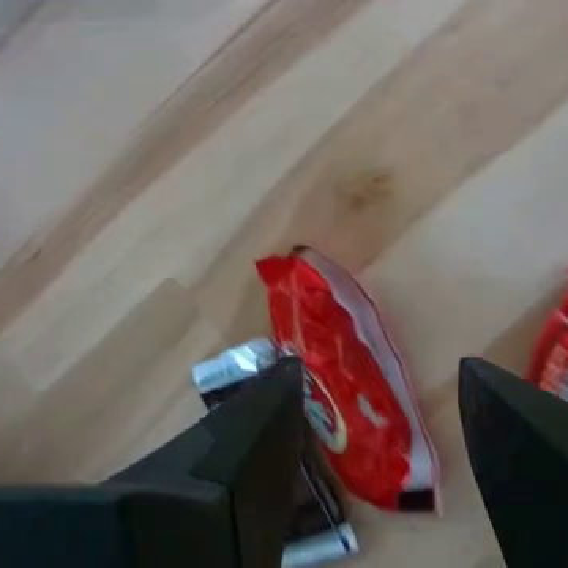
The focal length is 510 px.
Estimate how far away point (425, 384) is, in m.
0.169
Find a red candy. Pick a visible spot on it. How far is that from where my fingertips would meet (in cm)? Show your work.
Where the fingertips would meet: pixel (383, 377), depth ≈ 11.0 cm
Red candy: pixel (355, 395), depth ≈ 15.0 cm
Forward = object depth - fingertip depth = 15.0 - 11.0 = 4.0 cm
Right of the fingertips ≈ -0.4 cm
Down from the fingertips ≈ 1.2 cm
Straight-line distance = √(forward² + right² + down²) = √(4.0² + (-0.4)² + 1.2²) = 4.2 cm
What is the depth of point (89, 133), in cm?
17.3
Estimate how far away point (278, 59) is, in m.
0.163
